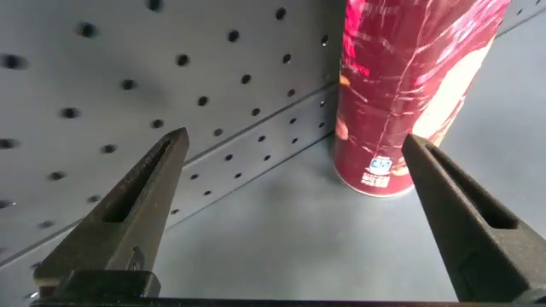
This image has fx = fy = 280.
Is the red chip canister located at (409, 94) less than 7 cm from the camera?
No.
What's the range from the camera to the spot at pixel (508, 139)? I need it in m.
0.217 m.
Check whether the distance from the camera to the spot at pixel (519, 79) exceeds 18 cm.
Yes.
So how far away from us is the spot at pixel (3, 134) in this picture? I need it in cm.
10.2 cm.
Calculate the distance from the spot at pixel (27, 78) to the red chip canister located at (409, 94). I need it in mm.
155 mm.
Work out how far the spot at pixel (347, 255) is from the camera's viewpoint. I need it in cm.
17.8 cm.
